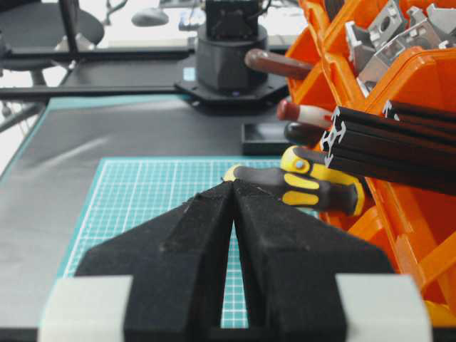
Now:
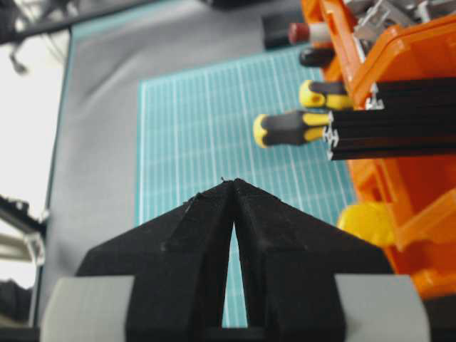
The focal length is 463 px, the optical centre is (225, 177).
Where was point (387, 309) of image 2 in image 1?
on the gripper
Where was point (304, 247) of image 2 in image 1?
on the gripper
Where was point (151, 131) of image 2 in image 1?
[101, 206]
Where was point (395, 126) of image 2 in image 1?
[414, 140]
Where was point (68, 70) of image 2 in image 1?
[31, 134]
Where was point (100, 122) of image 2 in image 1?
[46, 187]
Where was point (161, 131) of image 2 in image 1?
[112, 208]
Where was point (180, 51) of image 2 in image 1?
[154, 140]
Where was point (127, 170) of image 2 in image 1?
[61, 240]
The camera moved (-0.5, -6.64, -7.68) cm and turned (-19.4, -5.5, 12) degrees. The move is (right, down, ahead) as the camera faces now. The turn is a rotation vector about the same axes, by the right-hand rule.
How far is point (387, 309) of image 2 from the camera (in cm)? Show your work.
Match in image 1: it moves with the camera, so can't triangulate
Depth by eye ≈ 6.7 cm
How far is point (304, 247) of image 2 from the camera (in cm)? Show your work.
Match in image 1: it moves with the camera, so can't triangulate
Depth by eye ≈ 8.8 cm
